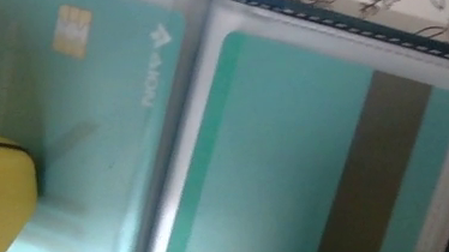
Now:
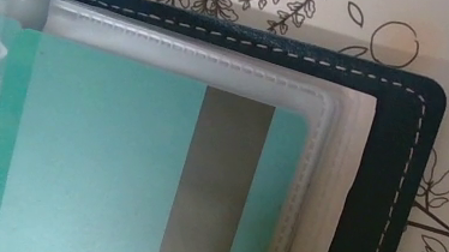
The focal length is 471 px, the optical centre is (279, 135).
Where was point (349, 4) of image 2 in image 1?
out of view
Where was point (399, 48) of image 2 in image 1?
out of view
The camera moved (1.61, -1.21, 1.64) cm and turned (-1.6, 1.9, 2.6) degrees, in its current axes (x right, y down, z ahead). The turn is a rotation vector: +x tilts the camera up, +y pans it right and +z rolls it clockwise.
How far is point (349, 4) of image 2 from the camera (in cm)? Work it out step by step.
In image 1: out of view, so can't triangulate
Estimated depth ≈ 8.9 cm
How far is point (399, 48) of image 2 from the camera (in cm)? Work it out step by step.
In image 1: out of view, so can't triangulate
Estimated depth ≈ 8.9 cm
